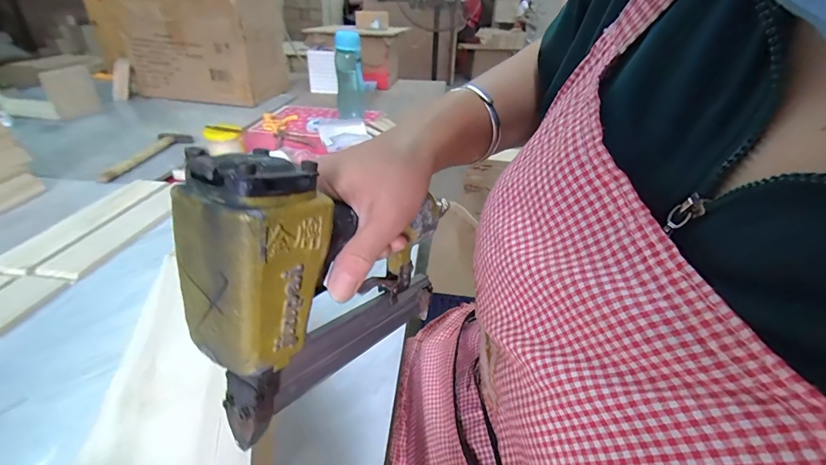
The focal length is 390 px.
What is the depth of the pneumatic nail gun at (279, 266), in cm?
25.3
